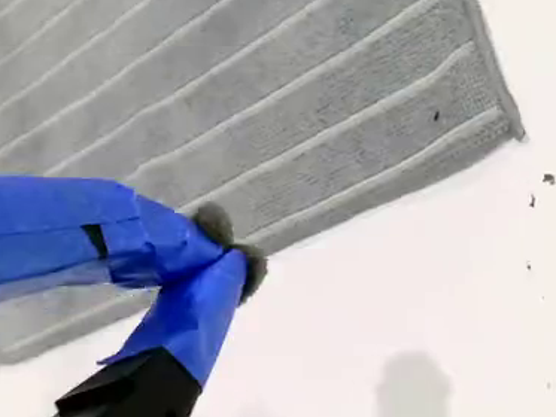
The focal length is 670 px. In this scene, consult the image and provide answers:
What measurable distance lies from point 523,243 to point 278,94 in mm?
116

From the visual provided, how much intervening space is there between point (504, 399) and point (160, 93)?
199 millimetres

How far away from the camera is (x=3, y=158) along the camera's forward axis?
0.372m

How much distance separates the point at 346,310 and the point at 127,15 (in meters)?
0.182

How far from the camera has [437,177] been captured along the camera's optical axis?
0.235m

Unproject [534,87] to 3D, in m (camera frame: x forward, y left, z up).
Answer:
(0.218, -0.083, 0.040)

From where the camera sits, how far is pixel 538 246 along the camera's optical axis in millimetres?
214

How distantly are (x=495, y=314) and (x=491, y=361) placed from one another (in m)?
0.015

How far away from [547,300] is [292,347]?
9.8 cm

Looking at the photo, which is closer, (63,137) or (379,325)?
(379,325)

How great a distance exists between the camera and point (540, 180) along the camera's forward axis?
0.215 metres

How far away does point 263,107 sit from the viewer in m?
0.283

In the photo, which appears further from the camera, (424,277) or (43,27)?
(43,27)

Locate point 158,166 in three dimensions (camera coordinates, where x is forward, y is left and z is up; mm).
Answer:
(314, 56, 20)

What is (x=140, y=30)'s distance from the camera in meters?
0.324

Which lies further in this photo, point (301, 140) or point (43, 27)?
point (43, 27)

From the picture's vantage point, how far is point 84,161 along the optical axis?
1.117 feet

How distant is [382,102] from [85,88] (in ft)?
0.547

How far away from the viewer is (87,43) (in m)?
0.343

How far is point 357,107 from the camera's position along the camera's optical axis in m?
0.255

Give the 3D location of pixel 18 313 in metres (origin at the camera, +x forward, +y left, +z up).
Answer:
(0.358, 0.136, -0.055)
